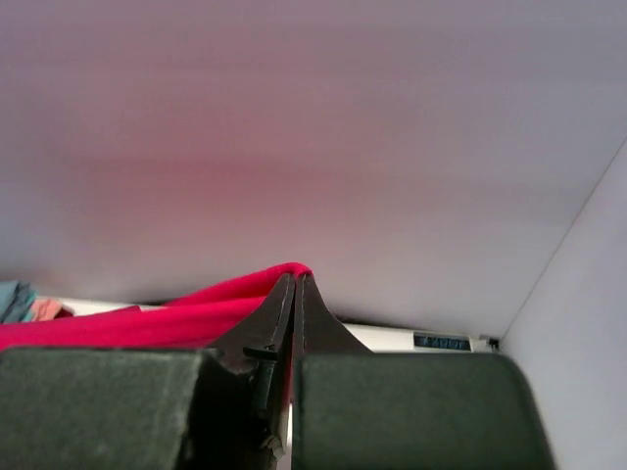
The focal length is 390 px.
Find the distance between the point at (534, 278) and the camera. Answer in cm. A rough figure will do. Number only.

63

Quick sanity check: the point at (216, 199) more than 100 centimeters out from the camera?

no

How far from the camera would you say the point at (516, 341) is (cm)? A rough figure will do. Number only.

70

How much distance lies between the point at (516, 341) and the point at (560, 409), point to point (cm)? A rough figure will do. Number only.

16

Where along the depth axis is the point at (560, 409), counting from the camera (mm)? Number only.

561

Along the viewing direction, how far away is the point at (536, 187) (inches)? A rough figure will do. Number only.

20

